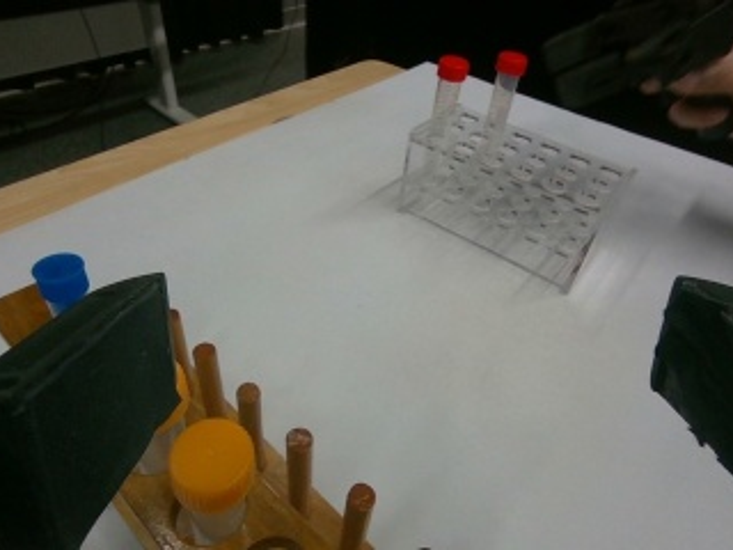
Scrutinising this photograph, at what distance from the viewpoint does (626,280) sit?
0.38m

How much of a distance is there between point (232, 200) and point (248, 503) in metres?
0.31

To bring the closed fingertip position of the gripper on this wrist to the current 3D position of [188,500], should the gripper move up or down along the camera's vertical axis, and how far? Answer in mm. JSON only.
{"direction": "down", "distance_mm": 48}

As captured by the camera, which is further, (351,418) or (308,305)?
(308,305)

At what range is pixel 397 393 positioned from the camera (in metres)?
0.29

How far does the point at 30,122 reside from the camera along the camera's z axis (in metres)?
1.76

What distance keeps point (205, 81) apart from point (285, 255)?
204.7 centimetres

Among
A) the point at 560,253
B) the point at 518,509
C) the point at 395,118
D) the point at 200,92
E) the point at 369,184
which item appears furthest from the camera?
the point at 200,92

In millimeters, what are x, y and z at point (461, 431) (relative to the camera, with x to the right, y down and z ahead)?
(52, 87, 274)

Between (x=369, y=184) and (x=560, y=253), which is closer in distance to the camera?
(x=560, y=253)

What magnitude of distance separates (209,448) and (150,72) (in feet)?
7.89

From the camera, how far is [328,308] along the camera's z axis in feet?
1.11

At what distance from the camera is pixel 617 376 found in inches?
12.21

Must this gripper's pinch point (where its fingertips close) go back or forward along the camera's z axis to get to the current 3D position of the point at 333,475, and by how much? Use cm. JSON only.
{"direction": "forward", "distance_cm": 13.7}

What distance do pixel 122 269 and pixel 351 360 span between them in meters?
0.18

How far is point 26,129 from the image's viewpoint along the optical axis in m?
1.72

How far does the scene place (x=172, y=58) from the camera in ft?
7.42

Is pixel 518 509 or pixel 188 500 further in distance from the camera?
pixel 518 509

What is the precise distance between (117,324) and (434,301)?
0.29 meters

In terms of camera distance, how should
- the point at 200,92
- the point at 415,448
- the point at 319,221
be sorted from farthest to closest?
the point at 200,92 > the point at 319,221 > the point at 415,448

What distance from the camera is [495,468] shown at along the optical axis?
0.26 meters

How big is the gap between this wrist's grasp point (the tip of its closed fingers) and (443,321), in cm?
22.7

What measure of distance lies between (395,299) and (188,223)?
17.8cm

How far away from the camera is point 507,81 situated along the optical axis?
0.37 m

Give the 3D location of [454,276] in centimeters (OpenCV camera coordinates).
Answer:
(6.5, 0.1, 37.0)

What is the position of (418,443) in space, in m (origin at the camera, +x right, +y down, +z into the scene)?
(0.028, 0.090, 0.267)

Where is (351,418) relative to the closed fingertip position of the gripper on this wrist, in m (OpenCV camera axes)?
(-0.018, 0.072, 0.162)
